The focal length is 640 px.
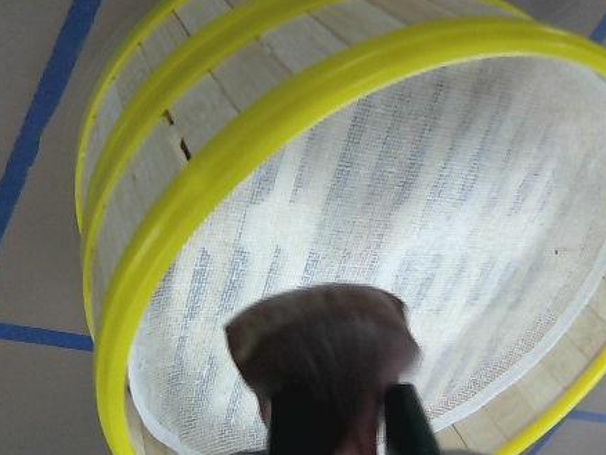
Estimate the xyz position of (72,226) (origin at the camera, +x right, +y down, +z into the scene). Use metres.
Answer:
(-0.106, -0.001, 0.294)

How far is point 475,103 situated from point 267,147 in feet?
0.308

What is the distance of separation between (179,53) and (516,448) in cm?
22.9

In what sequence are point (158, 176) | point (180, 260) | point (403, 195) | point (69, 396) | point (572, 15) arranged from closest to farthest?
point (158, 176) < point (180, 260) < point (403, 195) < point (572, 15) < point (69, 396)

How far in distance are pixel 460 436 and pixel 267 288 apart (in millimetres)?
137

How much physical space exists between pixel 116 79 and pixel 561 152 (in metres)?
0.175

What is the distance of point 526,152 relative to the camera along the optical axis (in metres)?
0.246

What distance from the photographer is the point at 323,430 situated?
0.145 meters

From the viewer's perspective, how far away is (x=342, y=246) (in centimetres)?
24.3

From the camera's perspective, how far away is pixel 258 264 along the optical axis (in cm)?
23.3

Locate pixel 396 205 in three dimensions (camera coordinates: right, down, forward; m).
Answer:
(0.035, -0.008, 0.240)

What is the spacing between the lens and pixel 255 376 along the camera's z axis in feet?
0.504

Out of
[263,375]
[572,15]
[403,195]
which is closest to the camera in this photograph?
[263,375]

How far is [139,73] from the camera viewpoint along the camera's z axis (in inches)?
8.83

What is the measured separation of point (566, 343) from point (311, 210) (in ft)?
0.489

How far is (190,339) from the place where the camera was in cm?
24.0

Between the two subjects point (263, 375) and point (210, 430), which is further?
point (210, 430)

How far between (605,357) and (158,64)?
0.224 m

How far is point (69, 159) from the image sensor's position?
0.903ft

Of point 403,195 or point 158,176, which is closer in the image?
point 158,176

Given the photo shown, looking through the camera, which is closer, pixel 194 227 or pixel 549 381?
pixel 194 227

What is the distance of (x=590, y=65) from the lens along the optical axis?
18.7 cm

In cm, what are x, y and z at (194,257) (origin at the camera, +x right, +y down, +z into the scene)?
(-3.7, 1.0, 21.9)
